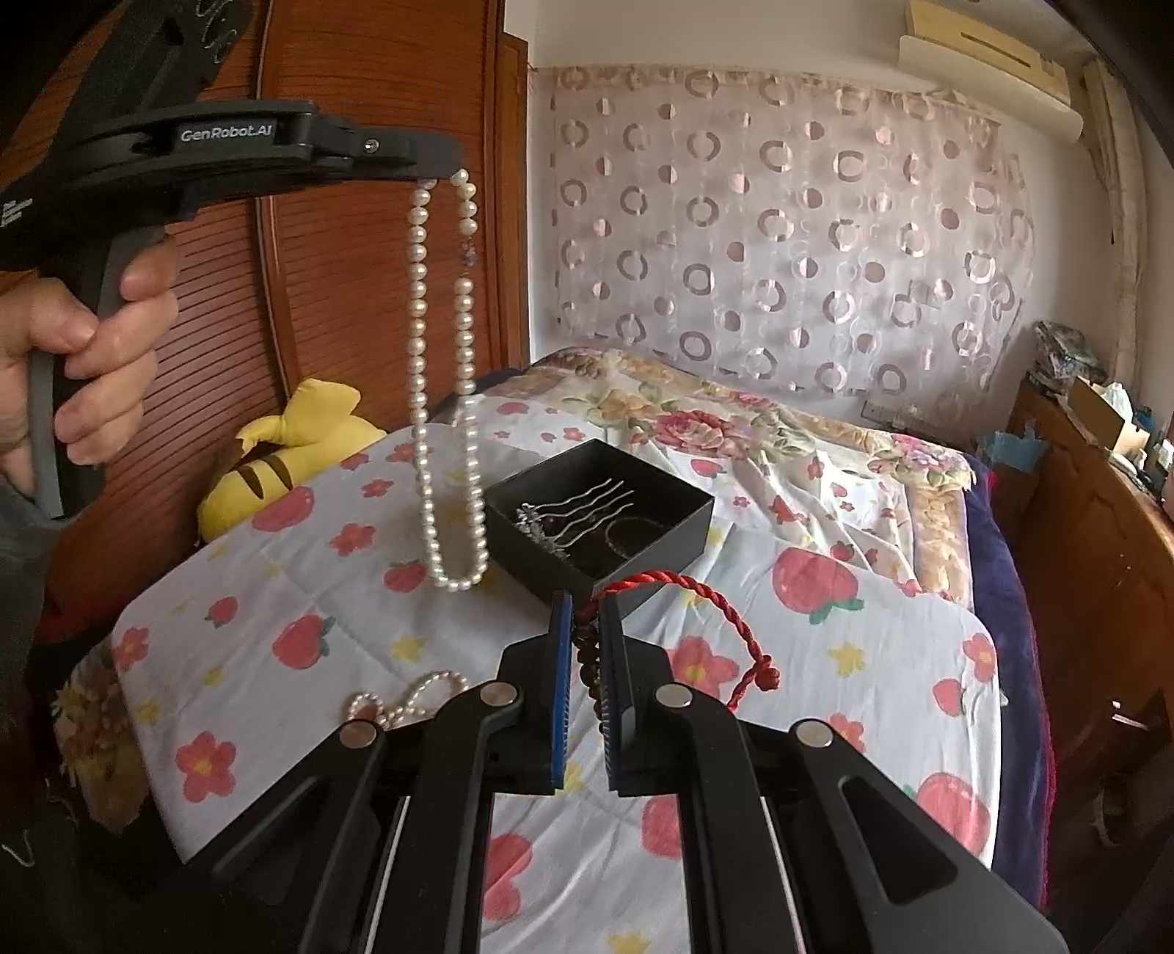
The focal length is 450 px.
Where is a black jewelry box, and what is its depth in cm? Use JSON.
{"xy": [662, 498], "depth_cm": 35.2}
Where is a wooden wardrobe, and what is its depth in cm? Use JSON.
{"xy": [291, 289], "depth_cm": 70.1}
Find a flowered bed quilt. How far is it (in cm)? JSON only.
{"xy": [238, 660], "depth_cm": 24.6}
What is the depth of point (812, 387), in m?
1.83
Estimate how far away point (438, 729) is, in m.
0.07
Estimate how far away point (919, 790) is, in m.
0.17
